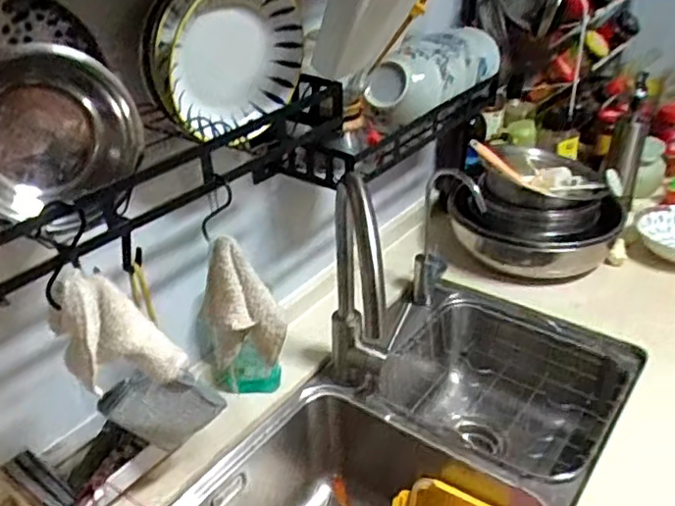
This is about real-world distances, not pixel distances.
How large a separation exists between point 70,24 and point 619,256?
2.988ft

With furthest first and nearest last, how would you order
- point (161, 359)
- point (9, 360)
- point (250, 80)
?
point (250, 80) > point (9, 360) > point (161, 359)

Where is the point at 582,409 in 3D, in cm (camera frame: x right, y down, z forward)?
(37.6, 24.0, 96.6)

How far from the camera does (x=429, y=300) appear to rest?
1049mm

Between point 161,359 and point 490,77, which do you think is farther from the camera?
point 490,77

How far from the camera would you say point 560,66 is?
1248 mm

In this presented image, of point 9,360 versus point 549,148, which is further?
point 549,148

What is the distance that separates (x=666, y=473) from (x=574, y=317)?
26.4cm

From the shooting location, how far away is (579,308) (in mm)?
982

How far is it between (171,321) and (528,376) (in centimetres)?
56.1

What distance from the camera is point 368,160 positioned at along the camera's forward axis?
0.82 metres

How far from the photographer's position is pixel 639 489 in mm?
757

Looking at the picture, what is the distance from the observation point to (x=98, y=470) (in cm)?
73.5

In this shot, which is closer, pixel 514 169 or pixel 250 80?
pixel 250 80

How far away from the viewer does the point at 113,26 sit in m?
0.69

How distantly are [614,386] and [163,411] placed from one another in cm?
64.9

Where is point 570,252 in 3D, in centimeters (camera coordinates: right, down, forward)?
(37.6, -0.1, 101.7)

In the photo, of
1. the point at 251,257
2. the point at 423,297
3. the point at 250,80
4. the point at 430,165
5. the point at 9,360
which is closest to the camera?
the point at 9,360

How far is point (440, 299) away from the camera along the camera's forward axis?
107.2cm

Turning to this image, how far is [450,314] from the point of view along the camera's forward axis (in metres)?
1.03

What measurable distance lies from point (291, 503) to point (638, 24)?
1.14 meters

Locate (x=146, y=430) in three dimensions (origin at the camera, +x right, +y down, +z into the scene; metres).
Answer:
(-0.199, 0.186, 0.657)

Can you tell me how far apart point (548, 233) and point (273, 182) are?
1.538 ft
